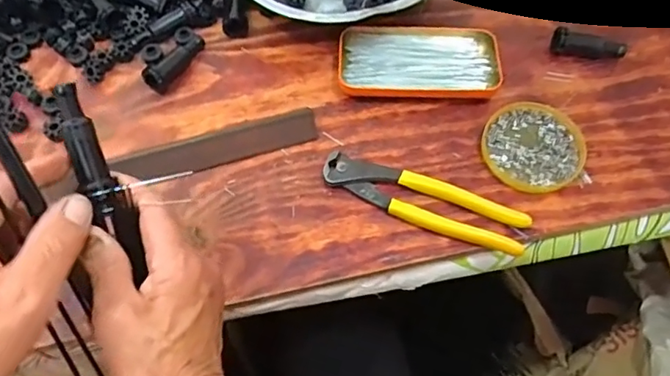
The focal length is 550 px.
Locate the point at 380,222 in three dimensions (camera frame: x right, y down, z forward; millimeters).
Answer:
(36, 28, 434)

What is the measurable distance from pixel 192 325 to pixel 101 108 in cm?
27.6

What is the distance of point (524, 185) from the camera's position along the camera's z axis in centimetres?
45.3

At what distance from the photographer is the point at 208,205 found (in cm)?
44.1

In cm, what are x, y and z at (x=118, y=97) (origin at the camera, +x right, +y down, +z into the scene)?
(-19.6, -8.2, 49.7)

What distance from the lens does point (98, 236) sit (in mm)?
314

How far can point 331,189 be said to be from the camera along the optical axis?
449 mm

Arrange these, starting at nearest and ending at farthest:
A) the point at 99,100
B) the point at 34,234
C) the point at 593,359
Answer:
the point at 34,234 < the point at 99,100 < the point at 593,359

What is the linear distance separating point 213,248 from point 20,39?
0.959 ft

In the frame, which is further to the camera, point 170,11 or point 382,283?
point 170,11

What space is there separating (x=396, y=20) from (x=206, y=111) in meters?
0.205

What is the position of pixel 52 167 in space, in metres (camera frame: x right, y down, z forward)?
(-0.158, -0.012, 0.307)

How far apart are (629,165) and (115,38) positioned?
477 millimetres

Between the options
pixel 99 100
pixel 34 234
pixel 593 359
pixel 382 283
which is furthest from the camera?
pixel 593 359

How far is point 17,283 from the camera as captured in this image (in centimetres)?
24.2

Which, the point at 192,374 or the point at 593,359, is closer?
the point at 192,374

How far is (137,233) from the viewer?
0.317m

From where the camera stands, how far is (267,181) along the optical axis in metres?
0.453

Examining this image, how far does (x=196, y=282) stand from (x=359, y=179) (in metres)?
0.180

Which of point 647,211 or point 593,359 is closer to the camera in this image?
point 647,211

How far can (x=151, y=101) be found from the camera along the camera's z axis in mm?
494

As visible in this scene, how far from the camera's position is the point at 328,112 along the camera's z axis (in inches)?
19.21

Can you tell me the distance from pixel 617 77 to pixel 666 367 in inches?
12.91
